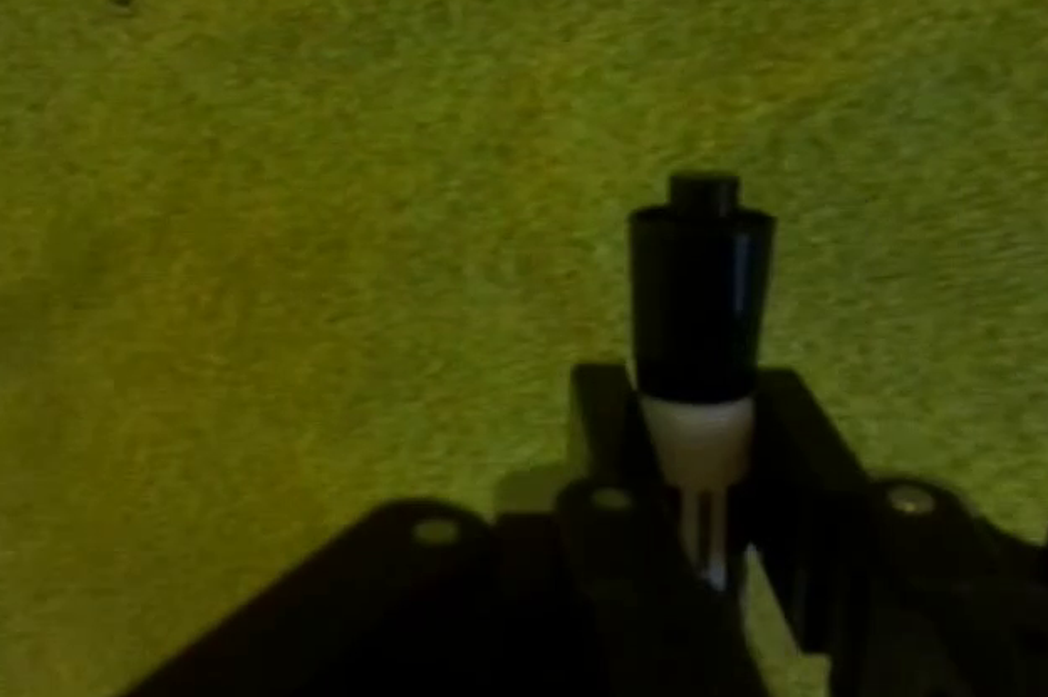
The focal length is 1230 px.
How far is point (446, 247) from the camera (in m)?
0.210
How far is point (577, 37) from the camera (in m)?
0.192
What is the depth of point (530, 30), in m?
0.193
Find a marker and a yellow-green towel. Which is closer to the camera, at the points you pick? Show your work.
Marker: pixel (698, 238), depth: about 14.9 cm
Yellow-green towel: pixel (94, 37), depth: about 21.1 cm
Depths: 14.9 < 21.1
Closer to the camera: marker
